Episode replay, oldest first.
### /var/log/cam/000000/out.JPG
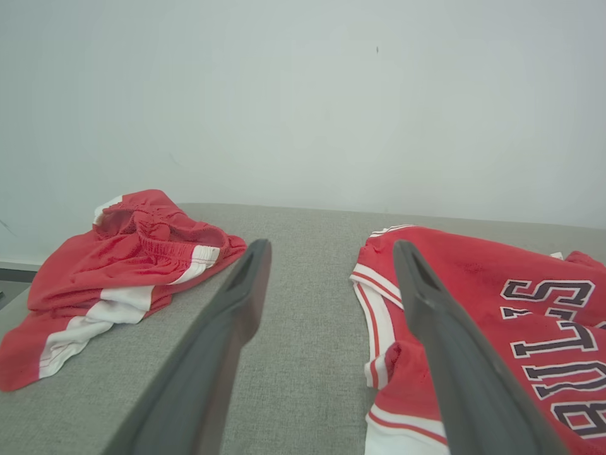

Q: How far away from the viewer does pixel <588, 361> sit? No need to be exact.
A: It's 21 centimetres away.
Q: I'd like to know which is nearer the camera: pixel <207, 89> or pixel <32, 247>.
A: It looks like pixel <207, 89> is nearer.
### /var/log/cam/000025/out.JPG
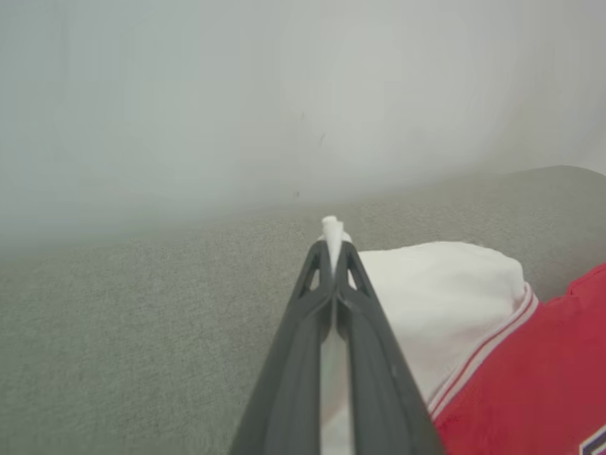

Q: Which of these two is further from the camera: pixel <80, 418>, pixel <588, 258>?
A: I think pixel <588, 258>.
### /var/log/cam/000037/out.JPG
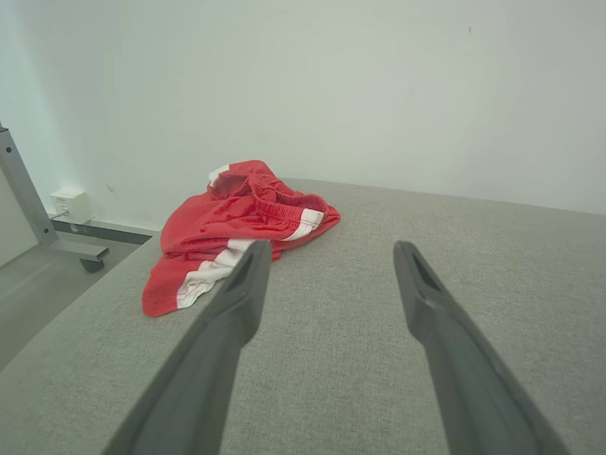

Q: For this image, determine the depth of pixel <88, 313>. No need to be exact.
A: The camera is 28 centimetres from pixel <88, 313>.
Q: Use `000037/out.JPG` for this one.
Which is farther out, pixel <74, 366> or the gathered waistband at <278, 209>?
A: It would be the gathered waistband at <278, 209>.
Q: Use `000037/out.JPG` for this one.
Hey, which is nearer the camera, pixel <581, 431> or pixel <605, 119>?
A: I'd say pixel <581, 431>.
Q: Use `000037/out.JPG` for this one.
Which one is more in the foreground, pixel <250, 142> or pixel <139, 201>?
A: That's pixel <250, 142>.
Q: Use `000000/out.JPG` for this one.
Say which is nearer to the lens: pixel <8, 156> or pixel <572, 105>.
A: Pixel <572, 105> is in front.
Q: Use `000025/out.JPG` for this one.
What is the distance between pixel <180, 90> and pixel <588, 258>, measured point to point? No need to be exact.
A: roughly 49 centimetres
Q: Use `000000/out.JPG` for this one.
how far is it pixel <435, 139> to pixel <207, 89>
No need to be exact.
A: My estimate is 45 centimetres.
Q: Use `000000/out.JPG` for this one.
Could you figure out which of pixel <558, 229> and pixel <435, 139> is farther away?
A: I think pixel <435, 139>.
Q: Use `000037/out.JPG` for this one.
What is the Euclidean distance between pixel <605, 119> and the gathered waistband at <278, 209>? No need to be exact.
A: Approximately 63 centimetres.
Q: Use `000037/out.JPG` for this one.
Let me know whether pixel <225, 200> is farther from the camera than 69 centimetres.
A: No.
